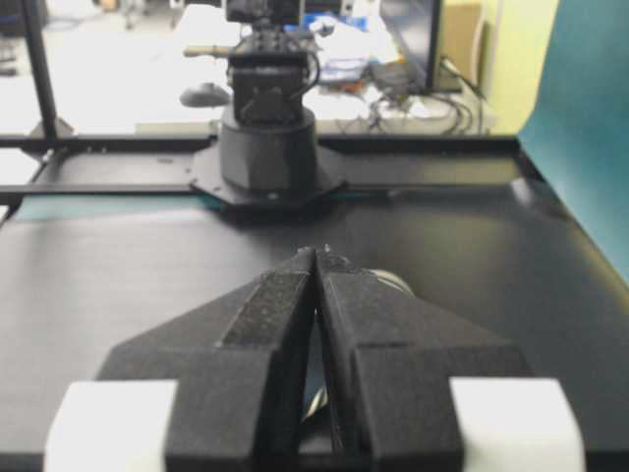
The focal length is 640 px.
range to the spot at pixel (23, 234)	77.7 centimeters
closer one (the spot at pixel (244, 179), the spot at pixel (138, 127))	the spot at pixel (244, 179)
the spot at pixel (585, 53) z distance from camera	80.6 centimeters
depth of the spot at pixel (601, 412)	53.2 centimeters
estimated depth of the spot at pixel (342, 171)	88.9 centimeters
